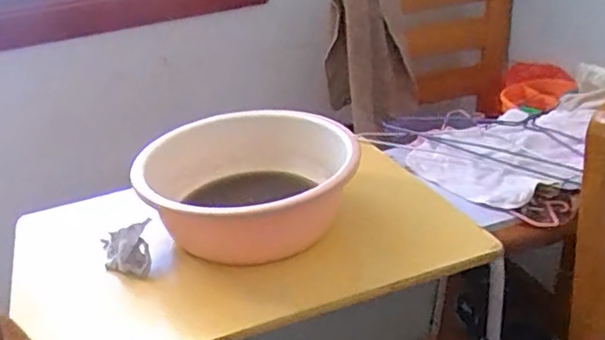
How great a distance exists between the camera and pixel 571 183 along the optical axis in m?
0.825

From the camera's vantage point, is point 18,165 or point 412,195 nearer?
point 412,195

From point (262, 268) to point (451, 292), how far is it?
0.857 meters

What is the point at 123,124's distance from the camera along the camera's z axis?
4.142 ft

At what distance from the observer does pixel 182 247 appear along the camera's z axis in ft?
2.561

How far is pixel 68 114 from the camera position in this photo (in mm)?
1315

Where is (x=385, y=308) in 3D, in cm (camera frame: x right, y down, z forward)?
(10.7, 18.0, 76.8)

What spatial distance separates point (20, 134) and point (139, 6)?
42.6cm

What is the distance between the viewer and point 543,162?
2.914 feet

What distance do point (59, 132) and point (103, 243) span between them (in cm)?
61.0

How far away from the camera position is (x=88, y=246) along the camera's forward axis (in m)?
0.830

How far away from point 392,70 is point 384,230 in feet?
3.052

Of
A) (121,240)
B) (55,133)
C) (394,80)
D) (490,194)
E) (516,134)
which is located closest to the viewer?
(121,240)

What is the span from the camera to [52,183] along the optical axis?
1.325 m

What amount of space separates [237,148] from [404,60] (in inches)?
32.96

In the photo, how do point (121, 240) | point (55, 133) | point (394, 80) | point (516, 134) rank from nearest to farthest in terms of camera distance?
1. point (121, 240)
2. point (516, 134)
3. point (55, 133)
4. point (394, 80)

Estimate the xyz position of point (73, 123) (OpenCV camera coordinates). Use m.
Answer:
(-0.528, -0.108, 1.307)

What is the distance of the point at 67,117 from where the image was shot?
1.315m

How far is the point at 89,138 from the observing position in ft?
4.230

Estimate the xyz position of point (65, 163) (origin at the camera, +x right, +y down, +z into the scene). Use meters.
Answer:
(-0.557, -0.015, 1.325)

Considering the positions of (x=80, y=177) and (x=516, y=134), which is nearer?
(x=516, y=134)

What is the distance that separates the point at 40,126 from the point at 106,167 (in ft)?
0.697

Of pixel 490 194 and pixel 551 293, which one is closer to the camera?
pixel 490 194
